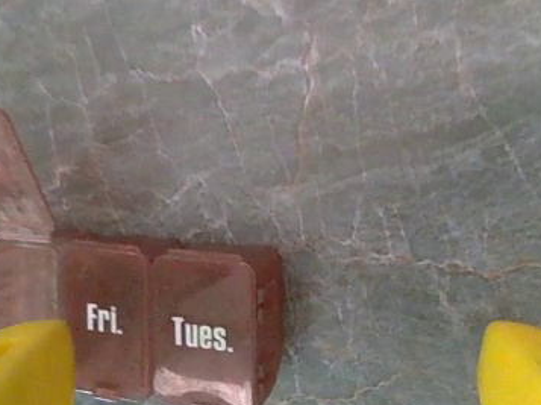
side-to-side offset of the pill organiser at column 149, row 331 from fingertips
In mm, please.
Left by 32 mm
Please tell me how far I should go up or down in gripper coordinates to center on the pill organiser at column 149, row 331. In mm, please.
Down by 38 mm
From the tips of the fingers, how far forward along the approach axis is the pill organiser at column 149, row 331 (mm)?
42 mm
